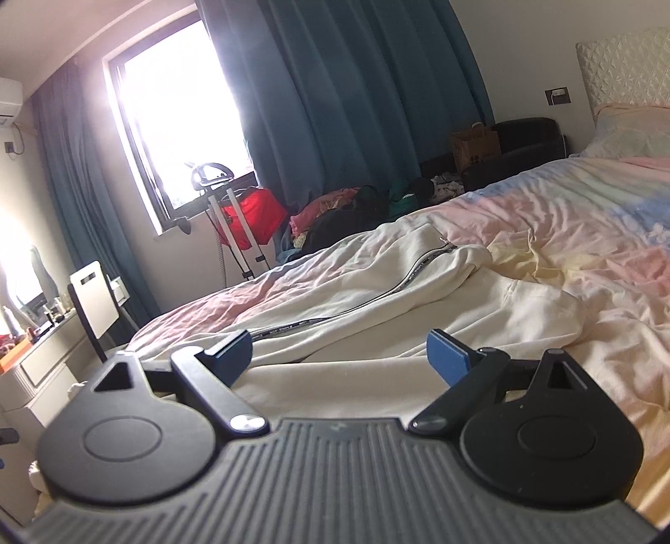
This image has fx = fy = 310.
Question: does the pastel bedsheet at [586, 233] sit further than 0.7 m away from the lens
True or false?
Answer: False

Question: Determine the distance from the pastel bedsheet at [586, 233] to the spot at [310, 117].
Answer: 1.53 m

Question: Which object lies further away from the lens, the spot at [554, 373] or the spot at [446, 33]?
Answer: The spot at [446, 33]

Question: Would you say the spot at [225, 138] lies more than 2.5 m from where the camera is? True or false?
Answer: False

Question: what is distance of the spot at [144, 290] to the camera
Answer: 1.82 m

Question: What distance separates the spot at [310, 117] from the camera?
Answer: 1.63 m

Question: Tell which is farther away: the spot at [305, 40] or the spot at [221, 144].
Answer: The spot at [221, 144]

